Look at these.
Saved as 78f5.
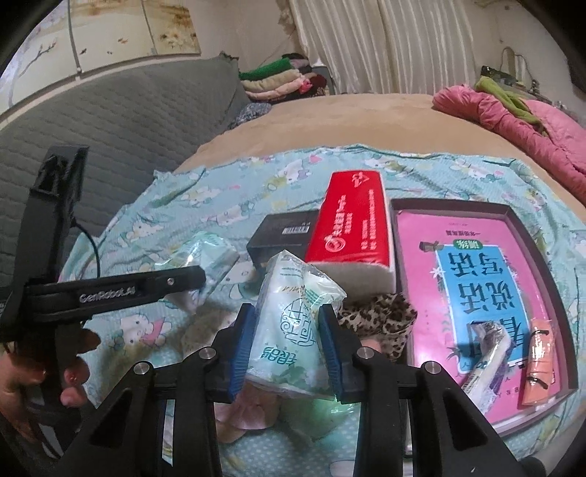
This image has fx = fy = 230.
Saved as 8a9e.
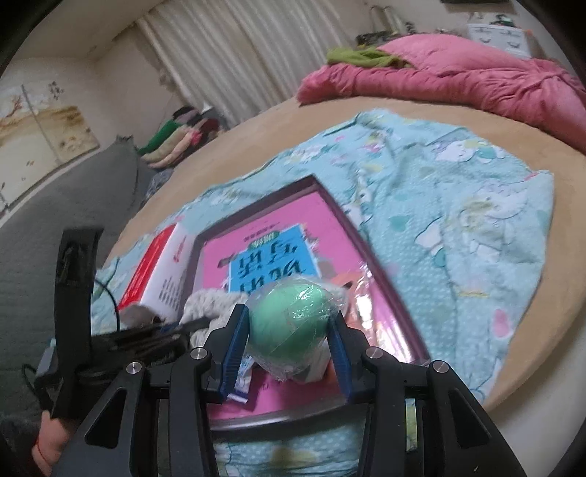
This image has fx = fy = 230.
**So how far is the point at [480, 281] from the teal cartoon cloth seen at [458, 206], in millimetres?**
96 mm

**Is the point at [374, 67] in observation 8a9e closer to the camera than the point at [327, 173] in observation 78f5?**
nope

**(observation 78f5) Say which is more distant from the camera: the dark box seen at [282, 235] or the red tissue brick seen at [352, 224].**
the dark box

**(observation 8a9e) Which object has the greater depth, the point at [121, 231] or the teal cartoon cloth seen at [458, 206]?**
the point at [121, 231]

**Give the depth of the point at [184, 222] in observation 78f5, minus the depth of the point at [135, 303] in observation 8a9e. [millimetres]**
233 mm

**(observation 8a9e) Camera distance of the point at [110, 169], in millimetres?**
1135 mm

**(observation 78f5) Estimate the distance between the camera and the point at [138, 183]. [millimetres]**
659 mm

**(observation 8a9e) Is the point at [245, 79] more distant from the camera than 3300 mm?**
nope

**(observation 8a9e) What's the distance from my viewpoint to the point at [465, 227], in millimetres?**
177 mm

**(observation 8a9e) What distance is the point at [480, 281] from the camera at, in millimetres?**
141 mm

